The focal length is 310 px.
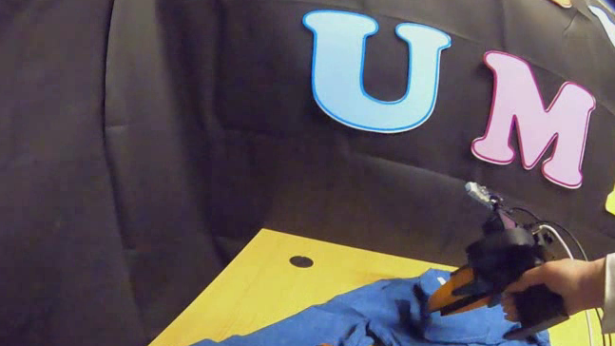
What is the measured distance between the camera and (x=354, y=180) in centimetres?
69.7

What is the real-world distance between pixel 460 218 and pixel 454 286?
0.384 m

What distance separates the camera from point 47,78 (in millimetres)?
382

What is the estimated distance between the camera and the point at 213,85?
26.07 inches

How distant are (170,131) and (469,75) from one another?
0.700 meters

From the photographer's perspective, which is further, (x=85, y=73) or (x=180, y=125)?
(x=180, y=125)

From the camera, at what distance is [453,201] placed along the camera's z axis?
26.37 inches

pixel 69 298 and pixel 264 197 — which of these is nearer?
pixel 69 298

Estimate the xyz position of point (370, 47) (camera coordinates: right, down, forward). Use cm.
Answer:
(14.3, -30.3, 58.8)

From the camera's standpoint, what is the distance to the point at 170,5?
22.19 inches

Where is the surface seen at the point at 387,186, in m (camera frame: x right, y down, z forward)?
(0.186, 0.031, 0.690)

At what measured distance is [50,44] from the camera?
370mm

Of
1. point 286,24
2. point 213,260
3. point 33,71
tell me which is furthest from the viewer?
point 213,260

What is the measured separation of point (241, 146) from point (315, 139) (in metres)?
0.174

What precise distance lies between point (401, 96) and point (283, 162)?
0.318 meters

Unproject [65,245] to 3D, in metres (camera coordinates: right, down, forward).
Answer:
(-0.479, 0.149, 0.448)

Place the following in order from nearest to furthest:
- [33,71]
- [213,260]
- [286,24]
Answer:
1. [33,71]
2. [286,24]
3. [213,260]

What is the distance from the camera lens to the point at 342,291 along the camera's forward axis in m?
0.553

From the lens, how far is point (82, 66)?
0.451 meters

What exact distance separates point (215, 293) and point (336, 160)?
412mm

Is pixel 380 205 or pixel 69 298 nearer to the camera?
pixel 69 298

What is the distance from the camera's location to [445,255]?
714 millimetres

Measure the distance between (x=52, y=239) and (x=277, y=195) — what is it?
1.723 feet
